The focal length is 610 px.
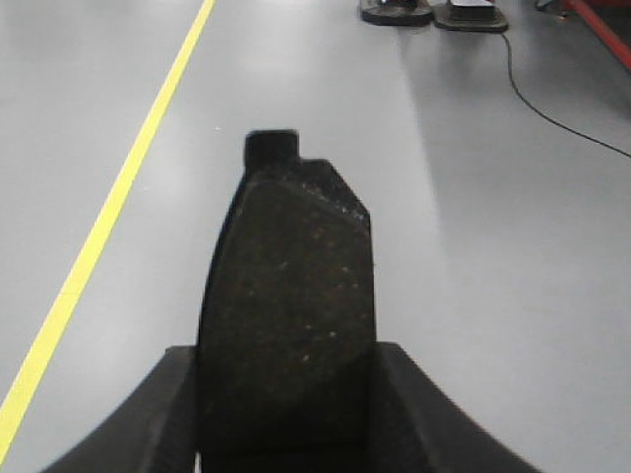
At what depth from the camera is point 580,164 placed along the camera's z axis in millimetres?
2186

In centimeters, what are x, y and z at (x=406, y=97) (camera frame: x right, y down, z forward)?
(37.3, -57.1, 254.6)

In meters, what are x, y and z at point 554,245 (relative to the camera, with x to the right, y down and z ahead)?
(0.687, 0.025, 1.820)

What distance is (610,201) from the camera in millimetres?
2007

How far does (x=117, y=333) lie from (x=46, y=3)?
8.276 feet

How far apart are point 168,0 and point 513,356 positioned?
2756 millimetres

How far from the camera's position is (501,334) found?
1.524m

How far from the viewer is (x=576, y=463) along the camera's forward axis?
1.256 meters

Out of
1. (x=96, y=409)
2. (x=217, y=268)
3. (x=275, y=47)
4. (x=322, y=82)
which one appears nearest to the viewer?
(x=217, y=268)

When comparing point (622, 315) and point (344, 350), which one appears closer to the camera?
point (344, 350)

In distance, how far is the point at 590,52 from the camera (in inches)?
118.20

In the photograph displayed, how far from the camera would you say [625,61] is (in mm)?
2610

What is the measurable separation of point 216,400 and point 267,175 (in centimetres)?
4.4

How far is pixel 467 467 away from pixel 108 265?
65.02 inches

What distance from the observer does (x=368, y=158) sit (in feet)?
7.036

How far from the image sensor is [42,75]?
8.302ft

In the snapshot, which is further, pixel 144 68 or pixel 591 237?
pixel 144 68

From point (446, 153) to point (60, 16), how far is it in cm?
213.1

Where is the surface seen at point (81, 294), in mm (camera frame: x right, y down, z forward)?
(-595, 149, 1537)

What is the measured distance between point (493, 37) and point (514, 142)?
106.4 cm

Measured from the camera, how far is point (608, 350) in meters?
1.504

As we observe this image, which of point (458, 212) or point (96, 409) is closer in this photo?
point (96, 409)

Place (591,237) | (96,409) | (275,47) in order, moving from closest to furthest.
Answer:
1. (96,409)
2. (591,237)
3. (275,47)
